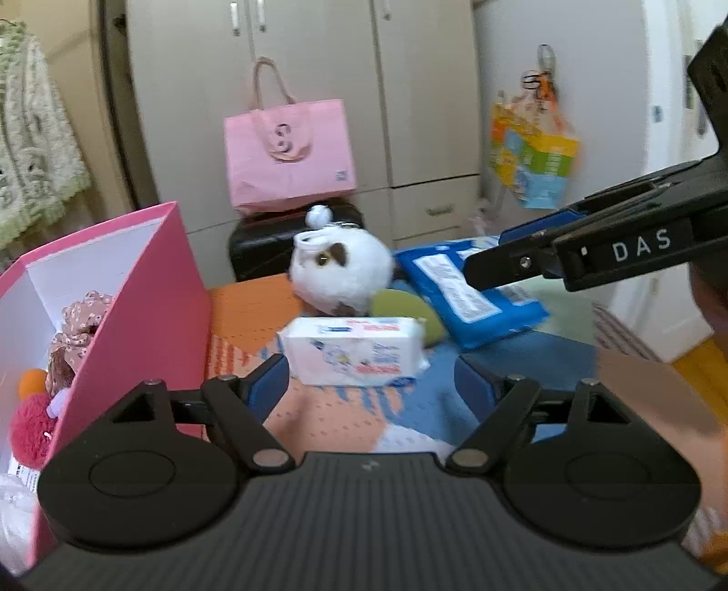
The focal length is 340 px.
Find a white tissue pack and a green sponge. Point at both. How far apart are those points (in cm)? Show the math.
White tissue pack: pixel (327, 352), depth ~ 20.4 cm
Green sponge: pixel (387, 302), depth ~ 23.0 cm
Offset in the image plane ~ 4.8 cm
Depth offset = 23.0 - 20.4 = 2.6 cm
Distance = sqrt(offset in the image plane**2 + depth offset**2) = sqrt(4.8**2 + 2.6**2) = 5.5 cm
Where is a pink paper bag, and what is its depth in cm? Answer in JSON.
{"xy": [289, 154], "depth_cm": 79.1}
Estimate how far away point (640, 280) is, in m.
0.612
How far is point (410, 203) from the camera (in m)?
1.101
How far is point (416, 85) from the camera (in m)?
0.903
